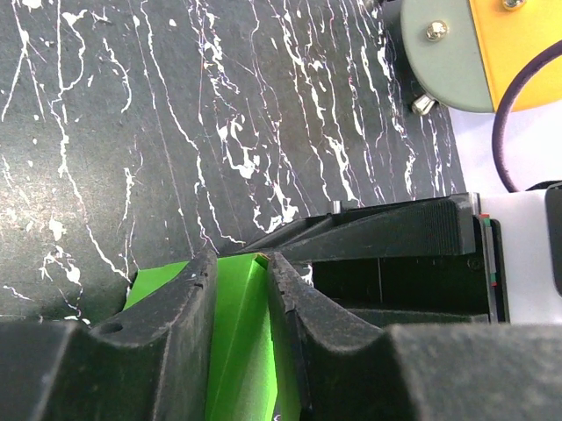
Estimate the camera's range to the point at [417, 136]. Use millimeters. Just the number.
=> 535
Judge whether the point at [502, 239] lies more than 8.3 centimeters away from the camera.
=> yes
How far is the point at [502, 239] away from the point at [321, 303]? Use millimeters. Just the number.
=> 107
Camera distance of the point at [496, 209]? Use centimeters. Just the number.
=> 16.6
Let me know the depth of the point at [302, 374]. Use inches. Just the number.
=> 2.4
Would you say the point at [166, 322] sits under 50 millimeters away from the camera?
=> no
